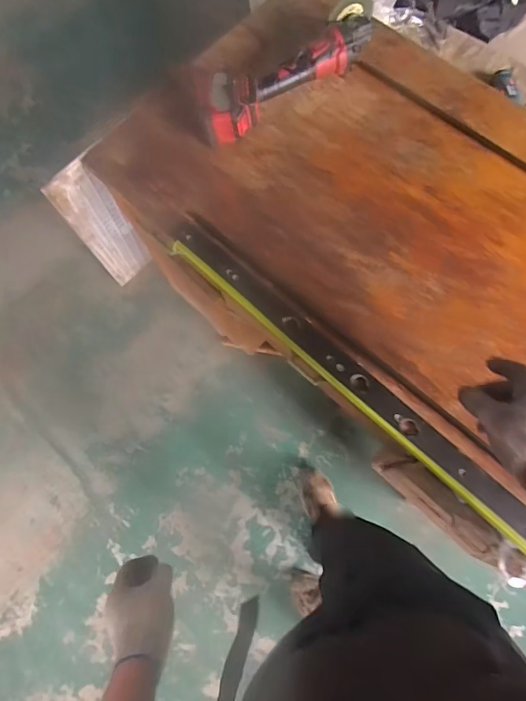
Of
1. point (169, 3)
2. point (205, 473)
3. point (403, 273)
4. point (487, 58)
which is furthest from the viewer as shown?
point (169, 3)

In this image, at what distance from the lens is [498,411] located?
20.04 inches

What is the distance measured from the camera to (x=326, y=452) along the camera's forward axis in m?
1.426

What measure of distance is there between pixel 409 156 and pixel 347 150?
116 mm

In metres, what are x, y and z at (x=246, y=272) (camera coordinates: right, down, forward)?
(-0.029, -0.137, 0.792)

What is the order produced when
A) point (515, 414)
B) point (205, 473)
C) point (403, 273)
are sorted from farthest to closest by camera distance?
point (205, 473)
point (403, 273)
point (515, 414)

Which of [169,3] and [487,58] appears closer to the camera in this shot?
[487,58]

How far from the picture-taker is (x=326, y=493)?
133.5 cm

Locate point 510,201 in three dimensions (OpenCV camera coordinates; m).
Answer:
(0.434, -0.262, 0.785)

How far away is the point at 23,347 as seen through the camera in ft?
5.415

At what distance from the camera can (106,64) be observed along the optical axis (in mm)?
2021

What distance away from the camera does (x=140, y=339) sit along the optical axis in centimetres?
162.6

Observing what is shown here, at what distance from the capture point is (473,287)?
2.430 ft

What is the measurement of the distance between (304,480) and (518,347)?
2.680ft

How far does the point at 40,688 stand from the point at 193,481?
732 mm

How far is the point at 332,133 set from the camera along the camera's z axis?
2.856 ft

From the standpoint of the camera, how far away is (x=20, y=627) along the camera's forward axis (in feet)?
4.508

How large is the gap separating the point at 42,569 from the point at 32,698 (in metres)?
0.352

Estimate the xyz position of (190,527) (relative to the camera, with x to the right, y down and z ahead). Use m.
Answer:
(-0.230, 0.563, 1.426)

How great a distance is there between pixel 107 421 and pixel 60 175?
901 millimetres

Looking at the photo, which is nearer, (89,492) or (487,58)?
(487,58)

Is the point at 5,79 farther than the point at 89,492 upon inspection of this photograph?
Yes

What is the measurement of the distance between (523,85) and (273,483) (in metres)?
1.295
